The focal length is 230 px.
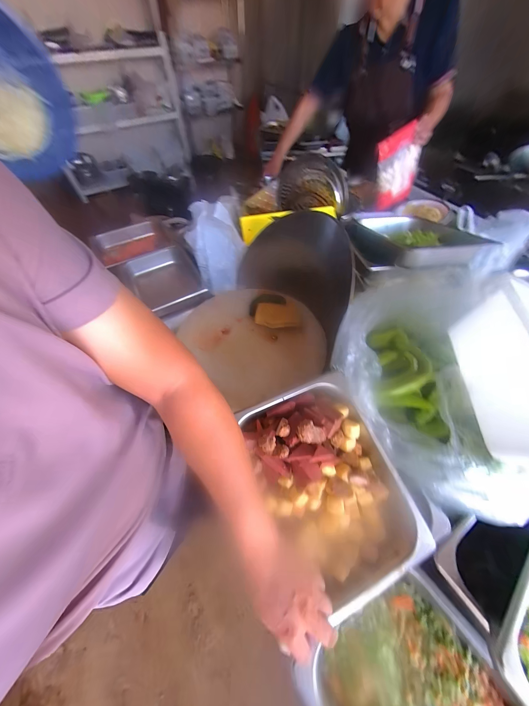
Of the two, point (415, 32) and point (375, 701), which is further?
point (415, 32)

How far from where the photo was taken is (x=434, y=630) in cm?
39.1

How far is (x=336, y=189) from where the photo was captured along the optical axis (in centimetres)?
87.5

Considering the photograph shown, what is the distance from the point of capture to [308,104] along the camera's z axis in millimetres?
1404

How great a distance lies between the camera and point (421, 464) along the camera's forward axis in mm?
377

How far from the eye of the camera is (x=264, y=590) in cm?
27.8

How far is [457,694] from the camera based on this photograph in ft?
1.152

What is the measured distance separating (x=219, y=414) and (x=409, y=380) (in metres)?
0.360

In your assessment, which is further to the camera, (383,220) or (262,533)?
(383,220)

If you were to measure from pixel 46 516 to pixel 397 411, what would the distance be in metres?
0.529

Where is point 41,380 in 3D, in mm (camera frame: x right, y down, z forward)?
(-165, 20, 173)

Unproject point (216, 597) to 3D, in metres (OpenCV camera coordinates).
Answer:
(-0.196, 1.006, 0.962)

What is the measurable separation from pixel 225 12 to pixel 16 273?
8.821ft

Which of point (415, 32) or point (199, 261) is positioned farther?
point (415, 32)

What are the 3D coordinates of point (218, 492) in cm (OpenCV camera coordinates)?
(-5.9, 17.7, 29.8)

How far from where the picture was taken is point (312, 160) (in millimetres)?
808

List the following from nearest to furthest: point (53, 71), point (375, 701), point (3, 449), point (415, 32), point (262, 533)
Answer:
point (3, 449) < point (262, 533) < point (375, 701) < point (53, 71) < point (415, 32)

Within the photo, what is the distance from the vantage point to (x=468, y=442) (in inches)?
15.14

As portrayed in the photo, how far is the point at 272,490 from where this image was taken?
16.02 inches

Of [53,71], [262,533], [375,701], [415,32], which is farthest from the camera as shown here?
[415,32]

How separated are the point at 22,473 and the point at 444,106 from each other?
65.44 inches

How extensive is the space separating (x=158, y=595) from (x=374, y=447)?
3.900 ft

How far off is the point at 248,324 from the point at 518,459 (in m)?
0.656
